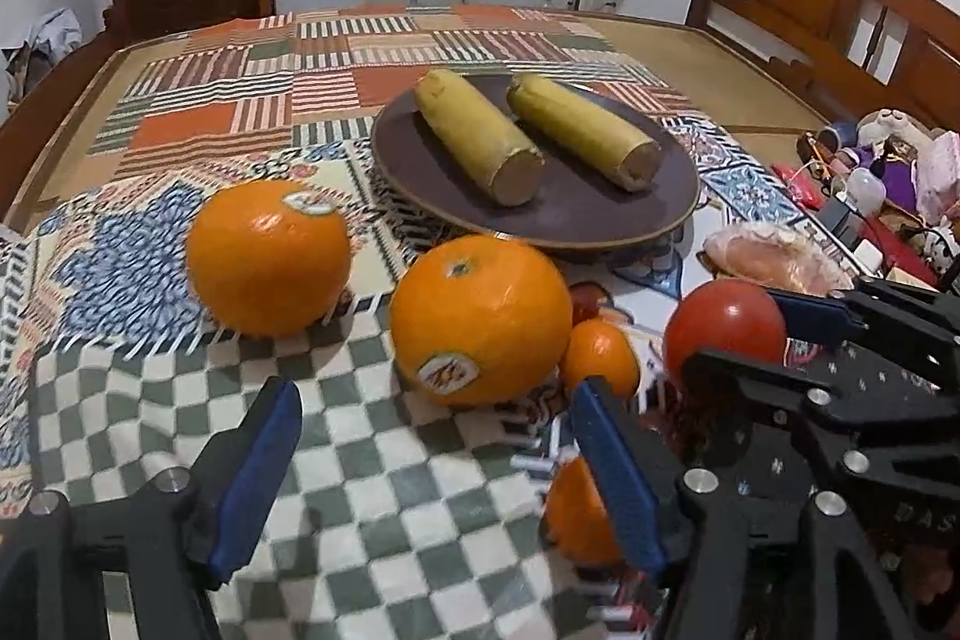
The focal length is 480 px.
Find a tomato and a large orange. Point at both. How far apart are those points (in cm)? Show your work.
Tomato: at (731, 315), depth ≈ 13.8 cm
Large orange: at (265, 247), depth ≈ 15.8 cm
Difference in the image plane ≈ 15.8 cm
Depth difference = 15.8 − 13.8 = 2.0 cm
Straight-line distance = √(difference in the image plane² + depth difference²) = √(15.8² + 2.0²) = 15.9 cm
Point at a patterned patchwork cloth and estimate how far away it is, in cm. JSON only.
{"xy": [400, 623], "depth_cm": 11.3}
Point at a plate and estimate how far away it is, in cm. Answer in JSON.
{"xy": [579, 209], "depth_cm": 25.2}
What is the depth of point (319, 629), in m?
0.108
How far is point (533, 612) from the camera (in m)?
0.116
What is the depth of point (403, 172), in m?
0.247
